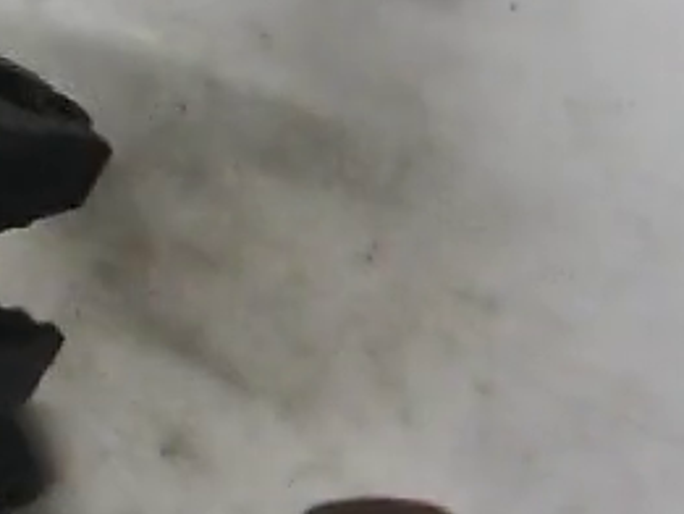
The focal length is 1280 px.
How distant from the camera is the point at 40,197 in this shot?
31.2 cm

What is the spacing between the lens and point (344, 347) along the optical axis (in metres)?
0.325

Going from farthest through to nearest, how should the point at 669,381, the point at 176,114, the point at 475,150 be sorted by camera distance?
the point at 176,114 → the point at 475,150 → the point at 669,381

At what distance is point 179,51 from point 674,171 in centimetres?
13.9

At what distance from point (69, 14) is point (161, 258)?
78mm

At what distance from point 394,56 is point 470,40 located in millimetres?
20

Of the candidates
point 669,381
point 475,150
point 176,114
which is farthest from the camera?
point 176,114

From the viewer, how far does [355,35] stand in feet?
1.114

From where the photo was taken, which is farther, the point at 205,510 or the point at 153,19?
the point at 153,19

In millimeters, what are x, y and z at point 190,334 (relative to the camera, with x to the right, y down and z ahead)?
(-40, 21, 341)

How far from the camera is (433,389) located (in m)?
0.314

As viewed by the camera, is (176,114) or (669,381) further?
(176,114)

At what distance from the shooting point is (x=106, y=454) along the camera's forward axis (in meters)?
0.344

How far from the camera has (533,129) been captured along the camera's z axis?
317 millimetres

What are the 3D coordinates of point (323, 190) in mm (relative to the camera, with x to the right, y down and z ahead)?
(-5, -17, 335)

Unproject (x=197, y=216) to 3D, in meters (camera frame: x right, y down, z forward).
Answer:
(-0.039, -0.011, 0.347)

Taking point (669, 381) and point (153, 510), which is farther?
point (153, 510)

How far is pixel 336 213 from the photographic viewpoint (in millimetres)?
332

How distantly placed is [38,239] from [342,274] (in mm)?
92

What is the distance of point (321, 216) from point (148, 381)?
6.5 cm

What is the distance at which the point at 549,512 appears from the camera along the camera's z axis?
0.977ft

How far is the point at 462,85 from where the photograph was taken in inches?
12.84

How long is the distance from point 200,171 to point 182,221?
1.4 centimetres
